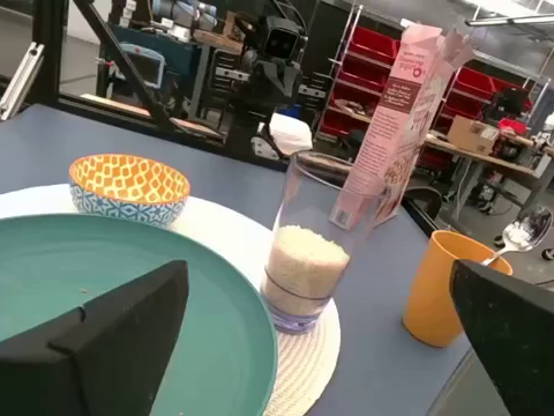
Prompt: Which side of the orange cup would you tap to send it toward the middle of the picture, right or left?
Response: Right.

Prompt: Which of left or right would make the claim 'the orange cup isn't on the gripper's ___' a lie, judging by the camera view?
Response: Right.

